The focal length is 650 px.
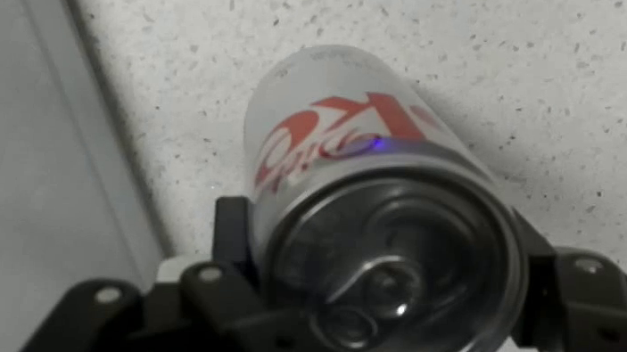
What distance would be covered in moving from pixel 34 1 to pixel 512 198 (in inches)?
7.97

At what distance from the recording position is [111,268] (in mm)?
280

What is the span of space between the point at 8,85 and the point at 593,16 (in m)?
0.22

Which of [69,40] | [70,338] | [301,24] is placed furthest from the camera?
[301,24]

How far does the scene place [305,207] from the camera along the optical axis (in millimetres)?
135

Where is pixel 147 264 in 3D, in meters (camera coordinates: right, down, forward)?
(-0.069, 0.037, 0.264)

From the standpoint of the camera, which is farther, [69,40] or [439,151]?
[69,40]

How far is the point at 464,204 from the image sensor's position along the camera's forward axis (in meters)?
0.14

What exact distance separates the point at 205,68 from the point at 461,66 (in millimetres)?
98

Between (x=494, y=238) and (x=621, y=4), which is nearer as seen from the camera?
(x=494, y=238)

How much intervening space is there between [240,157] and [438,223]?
14.0 cm

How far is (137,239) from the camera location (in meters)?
0.26

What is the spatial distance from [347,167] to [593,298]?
0.163ft

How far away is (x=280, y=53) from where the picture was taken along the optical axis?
249mm

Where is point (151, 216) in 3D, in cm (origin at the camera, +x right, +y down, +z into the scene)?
(-6.6, 1.6, 26.0)

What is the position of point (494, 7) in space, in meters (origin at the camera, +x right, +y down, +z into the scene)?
(0.066, -0.062, 0.248)

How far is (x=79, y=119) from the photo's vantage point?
0.774 feet

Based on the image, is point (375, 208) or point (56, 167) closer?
point (375, 208)

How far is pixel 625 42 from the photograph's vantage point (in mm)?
257

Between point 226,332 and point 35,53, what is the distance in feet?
0.60

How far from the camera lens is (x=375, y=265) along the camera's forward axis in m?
0.14

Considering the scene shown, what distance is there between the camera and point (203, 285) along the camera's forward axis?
117 millimetres

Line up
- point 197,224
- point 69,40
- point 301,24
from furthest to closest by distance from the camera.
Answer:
1. point 197,224
2. point 301,24
3. point 69,40
